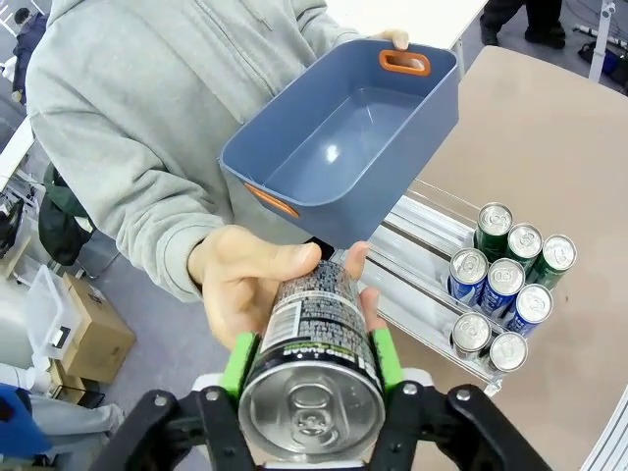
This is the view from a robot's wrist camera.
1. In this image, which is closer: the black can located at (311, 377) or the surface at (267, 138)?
black can located at (311, 377)
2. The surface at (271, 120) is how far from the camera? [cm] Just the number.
44.8
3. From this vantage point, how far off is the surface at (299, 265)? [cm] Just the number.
20.2
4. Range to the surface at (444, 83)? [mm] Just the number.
347
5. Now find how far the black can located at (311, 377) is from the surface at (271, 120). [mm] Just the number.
399
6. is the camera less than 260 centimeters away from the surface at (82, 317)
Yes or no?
Yes.
